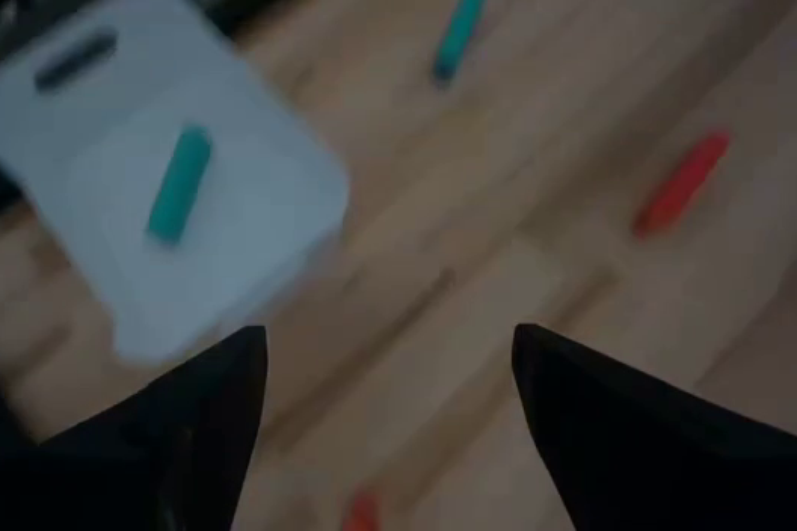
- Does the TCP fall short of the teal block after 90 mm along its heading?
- yes
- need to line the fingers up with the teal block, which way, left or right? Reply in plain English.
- Measured against the claw, the teal block lies left.
